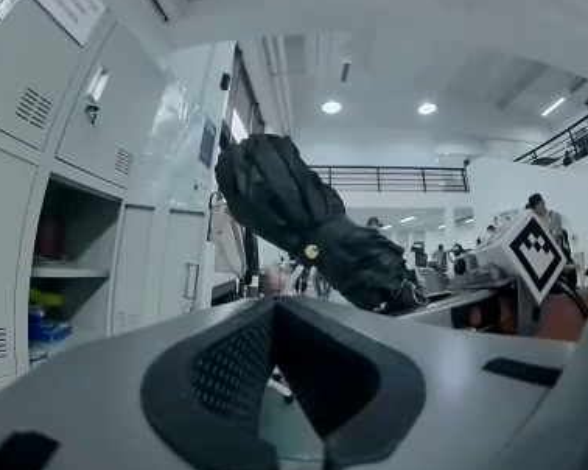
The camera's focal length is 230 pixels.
What's the range from the camera to the point at (238, 256) (metres)? Digits only. 2.25
How much farther off is the point at (311, 100) than the point at (355, 53) (metres)? Digits only. 1.46
How far away from the viewer does the point at (355, 58) sit (metres)? Digits only. 3.81
Let me know the depth of the point at (80, 231). Report lengths in metres. Digits only. 0.61
how far is the point at (80, 231) from the point at (311, 100) in real life
Report lengths in metres. Digits only. 5.73
